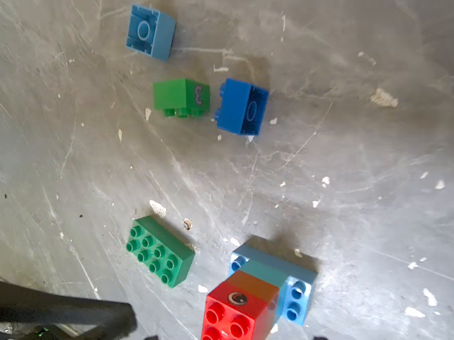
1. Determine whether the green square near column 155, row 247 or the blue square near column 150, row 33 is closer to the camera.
The blue square.
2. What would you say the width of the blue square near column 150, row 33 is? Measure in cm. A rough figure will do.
4 centimetres.
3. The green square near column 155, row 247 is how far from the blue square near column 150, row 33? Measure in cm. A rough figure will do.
17 centimetres.
